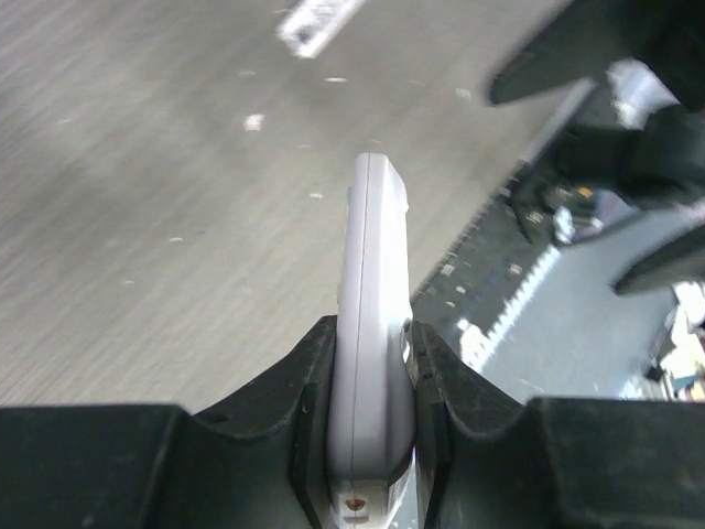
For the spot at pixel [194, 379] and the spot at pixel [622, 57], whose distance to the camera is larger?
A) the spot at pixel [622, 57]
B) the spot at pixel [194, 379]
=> B) the spot at pixel [194, 379]
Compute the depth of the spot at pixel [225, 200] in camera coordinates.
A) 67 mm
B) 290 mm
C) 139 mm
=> B) 290 mm
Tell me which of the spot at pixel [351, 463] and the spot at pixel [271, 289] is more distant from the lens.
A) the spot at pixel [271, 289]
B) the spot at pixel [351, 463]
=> A) the spot at pixel [271, 289]
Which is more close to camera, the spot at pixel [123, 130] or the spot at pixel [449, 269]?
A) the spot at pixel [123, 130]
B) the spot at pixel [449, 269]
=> A) the spot at pixel [123, 130]
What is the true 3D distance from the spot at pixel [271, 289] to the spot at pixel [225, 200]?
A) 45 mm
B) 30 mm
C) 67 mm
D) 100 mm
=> C) 67 mm
